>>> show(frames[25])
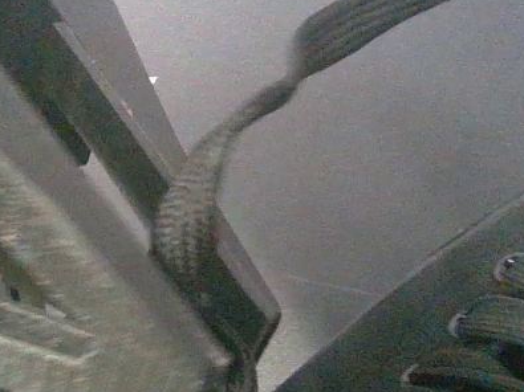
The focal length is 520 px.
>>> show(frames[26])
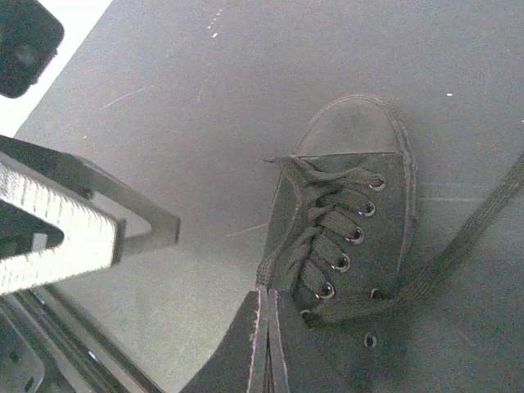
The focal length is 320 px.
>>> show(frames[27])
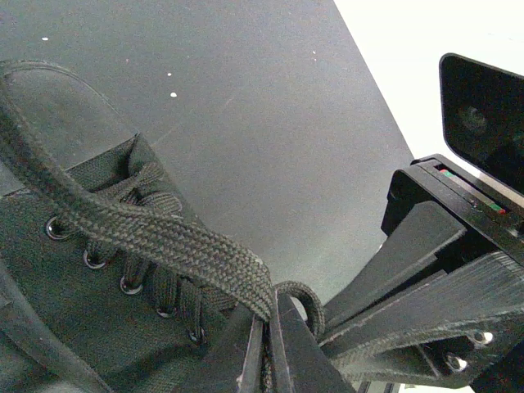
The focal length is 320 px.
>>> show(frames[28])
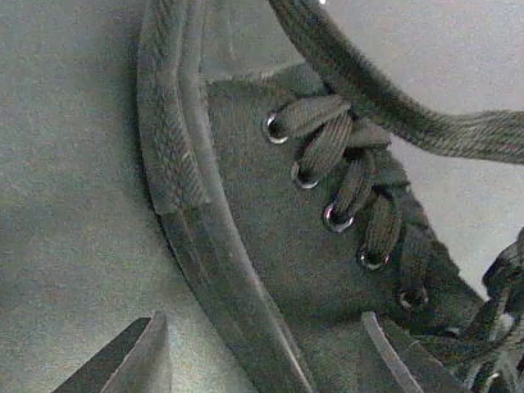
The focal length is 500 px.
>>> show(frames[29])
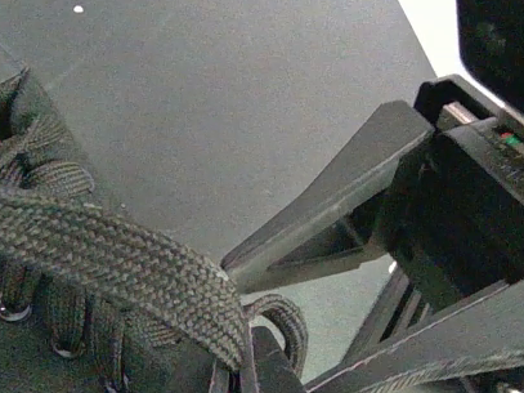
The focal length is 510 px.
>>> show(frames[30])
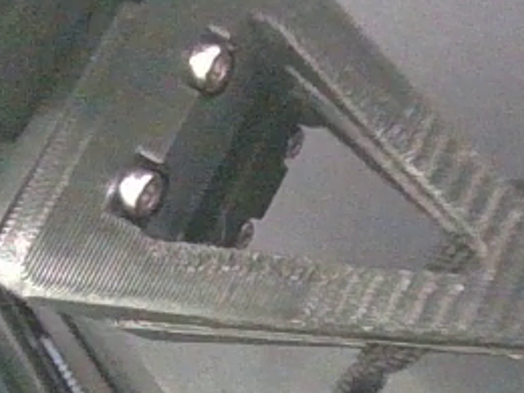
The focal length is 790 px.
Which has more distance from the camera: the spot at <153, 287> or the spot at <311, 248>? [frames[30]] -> The spot at <311, 248>
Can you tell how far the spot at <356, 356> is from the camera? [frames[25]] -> Approx. 131 mm
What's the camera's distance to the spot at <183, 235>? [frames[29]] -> Approx. 229 mm
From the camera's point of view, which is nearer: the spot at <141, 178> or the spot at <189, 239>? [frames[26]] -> The spot at <189, 239>
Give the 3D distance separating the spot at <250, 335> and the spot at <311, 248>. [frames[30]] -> Approx. 173 mm
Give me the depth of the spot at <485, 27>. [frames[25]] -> Approx. 217 mm
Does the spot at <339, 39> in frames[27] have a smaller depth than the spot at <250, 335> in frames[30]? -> Nope
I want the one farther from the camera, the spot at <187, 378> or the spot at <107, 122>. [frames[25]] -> The spot at <107, 122>
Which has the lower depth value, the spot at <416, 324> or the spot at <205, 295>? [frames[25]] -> The spot at <205, 295>
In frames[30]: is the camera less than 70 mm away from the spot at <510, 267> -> Nope
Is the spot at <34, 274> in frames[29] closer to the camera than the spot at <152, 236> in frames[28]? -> Yep
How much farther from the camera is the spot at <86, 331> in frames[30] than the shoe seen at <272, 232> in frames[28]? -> 179 mm
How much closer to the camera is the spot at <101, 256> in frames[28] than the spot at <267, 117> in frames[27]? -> 164 mm
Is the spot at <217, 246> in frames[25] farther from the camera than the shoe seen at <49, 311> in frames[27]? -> Nope
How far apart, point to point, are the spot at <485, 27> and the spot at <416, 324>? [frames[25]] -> Approx. 140 mm
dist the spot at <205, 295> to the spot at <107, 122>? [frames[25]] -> Approx. 36 mm
